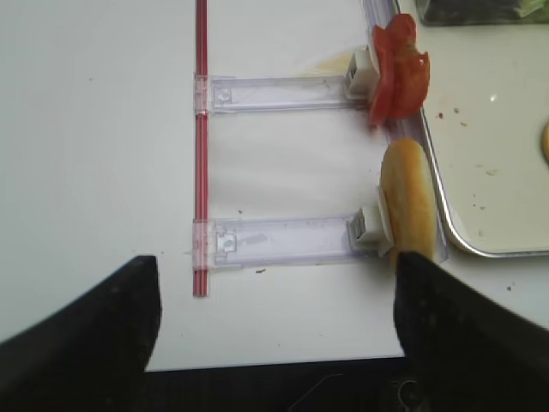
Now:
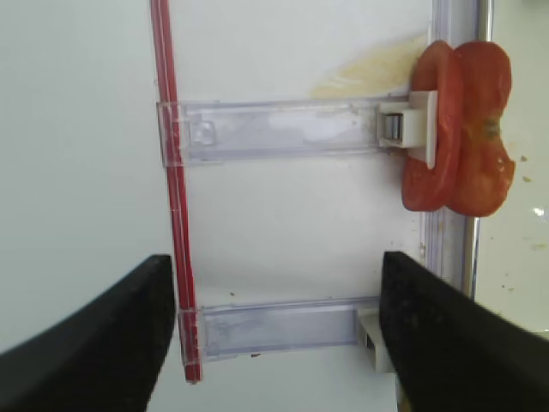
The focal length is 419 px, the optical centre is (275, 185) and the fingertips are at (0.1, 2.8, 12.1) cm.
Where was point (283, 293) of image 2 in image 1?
[284, 209]
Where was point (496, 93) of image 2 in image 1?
[406, 27]
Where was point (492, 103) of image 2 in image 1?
[406, 34]
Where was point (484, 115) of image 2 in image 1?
[404, 44]
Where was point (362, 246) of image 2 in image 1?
[345, 173]
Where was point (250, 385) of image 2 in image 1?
[255, 303]
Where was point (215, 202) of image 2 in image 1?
[230, 140]
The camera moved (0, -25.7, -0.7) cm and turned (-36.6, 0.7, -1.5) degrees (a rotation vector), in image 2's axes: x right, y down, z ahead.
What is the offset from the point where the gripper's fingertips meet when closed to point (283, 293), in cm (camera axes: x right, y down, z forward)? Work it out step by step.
In image 1: (284, 209)
Lens distortion: small
With the camera's turn undone = (284, 209) rotated by (36.6, -0.7, 1.5) degrees = (283, -90)
Disparity in y = -90 - 293 = -383 px
Pixels from centre = -90 - 185 = -275 px
Depth = (focal length * move down - pixels from centre * move ahead) / disparity = (419 * (-25.7) - (-275) * (-0.7)) / (-383) = (-10768.3 - 192.5) / (-383) = -10960.8 / (-383) = 28.6 cm
Right of the camera = (x - centre x) * depth / focal length = (283 - 275) * 28.6 / 419 = 0.5 cm
Down from the camera = (y - centre y) * depth / focal length = (293 - 185) * 28.6 / 419 = 7.4 cm
From the fingertips = (right, down, depth) - fingertips = (0.5, 7.4, 28.6) - (0.1, 2.8, 12.1) = (0.4, 4.6, 16.5) cm
Between the fingers? no
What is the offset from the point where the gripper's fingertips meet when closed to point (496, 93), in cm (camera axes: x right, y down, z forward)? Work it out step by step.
In image 1: (406, 27)
Lens distortion: small
With the camera's turn undone = (406, 27) rotated by (36.6, -0.7, 1.5) degrees = (504, -455)
Disparity in y = -455 - 93 = -548 px
Pixels from centre = -455 - 185 = -640 px
Depth = (focal length * move down - pixels from centre * move ahead) / disparity = (419 * (-25.7) - (-640) * (-0.7)) / (-548) = (-10768.3 - 448) / (-548) = -11216.3 / (-548) = 20.5 cm
Right of the camera ≈ 10.7 cm
Down from the camera ≈ -4.5 cm
From the fingertips = (right, down, depth) - fingertips = (10.7, -4.5, 20.5) - (0.1, 2.8, 12.1) = (10.6, -7.3, 8.4) cm
Between the fingers? no
